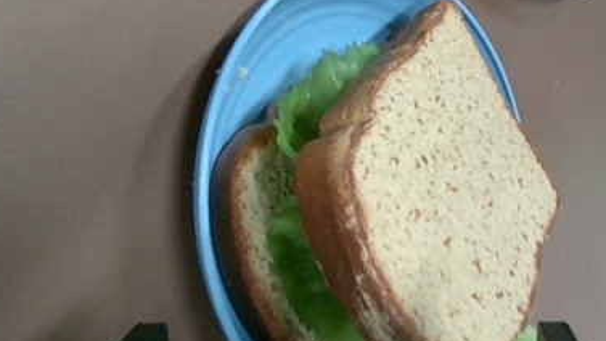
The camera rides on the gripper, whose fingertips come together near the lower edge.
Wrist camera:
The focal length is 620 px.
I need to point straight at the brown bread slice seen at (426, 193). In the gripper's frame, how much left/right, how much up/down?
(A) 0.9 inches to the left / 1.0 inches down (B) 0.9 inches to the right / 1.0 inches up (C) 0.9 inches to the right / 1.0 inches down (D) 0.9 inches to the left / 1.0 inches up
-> (B) 0.9 inches to the right / 1.0 inches up
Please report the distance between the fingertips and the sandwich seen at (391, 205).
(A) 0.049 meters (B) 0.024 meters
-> (A) 0.049 meters
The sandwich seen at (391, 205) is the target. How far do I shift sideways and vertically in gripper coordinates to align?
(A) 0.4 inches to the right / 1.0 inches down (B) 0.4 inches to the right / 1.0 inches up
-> (B) 0.4 inches to the right / 1.0 inches up
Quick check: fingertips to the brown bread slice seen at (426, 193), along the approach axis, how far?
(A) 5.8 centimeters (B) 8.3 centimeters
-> (A) 5.8 centimeters
